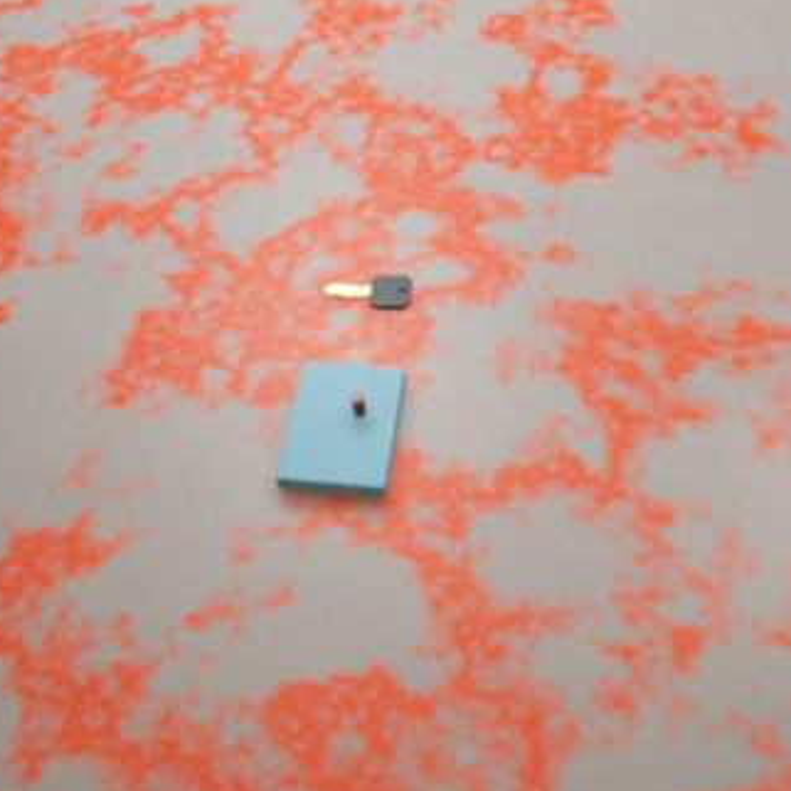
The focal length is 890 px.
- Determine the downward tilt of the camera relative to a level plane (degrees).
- 54 degrees
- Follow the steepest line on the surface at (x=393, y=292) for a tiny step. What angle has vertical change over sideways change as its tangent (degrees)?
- 1 degree
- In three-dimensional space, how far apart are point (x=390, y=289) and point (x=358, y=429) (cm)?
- 10.7 cm
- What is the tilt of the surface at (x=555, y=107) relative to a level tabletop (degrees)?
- 0 degrees
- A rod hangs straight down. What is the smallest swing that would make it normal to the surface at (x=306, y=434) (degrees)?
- 0 degrees
